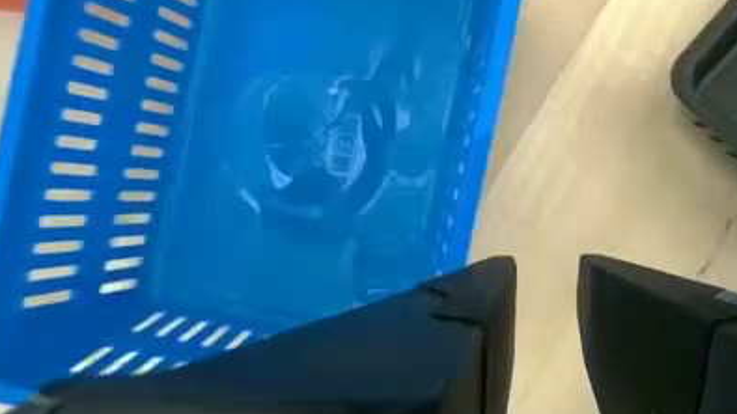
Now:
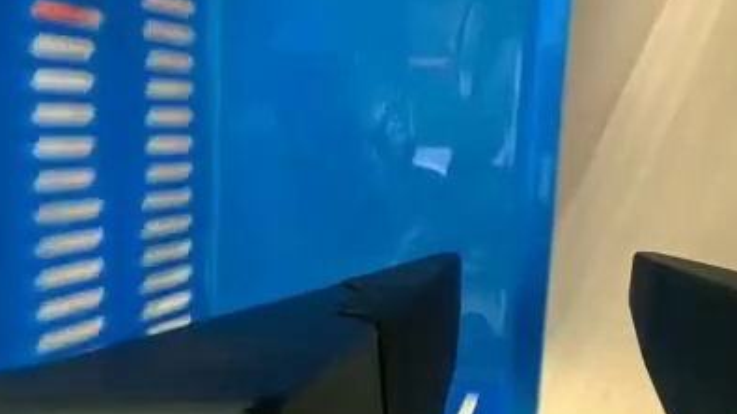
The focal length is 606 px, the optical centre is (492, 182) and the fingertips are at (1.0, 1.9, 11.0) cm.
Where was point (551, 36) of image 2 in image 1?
[486, 120]
